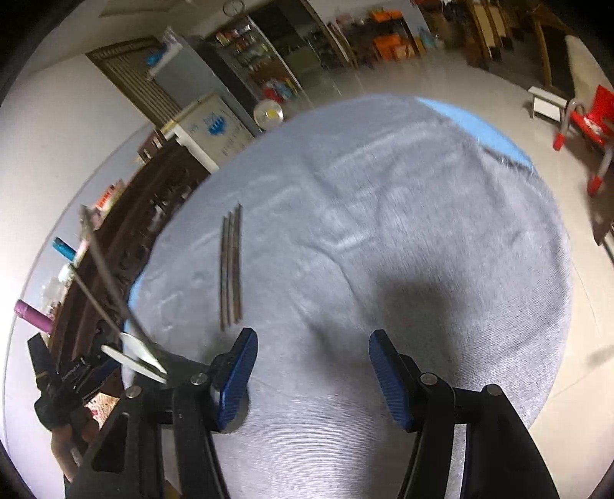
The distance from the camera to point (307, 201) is 13 inches.
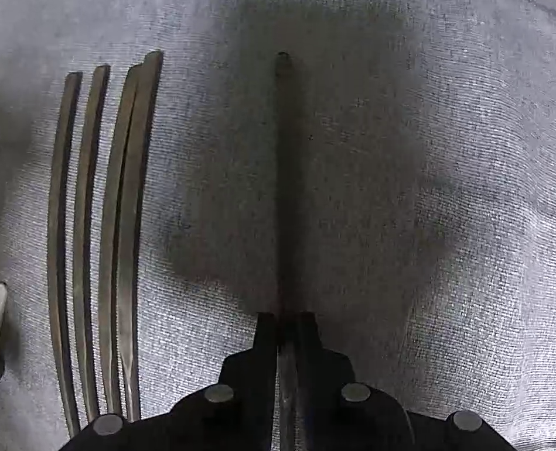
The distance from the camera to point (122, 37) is 6 inches.
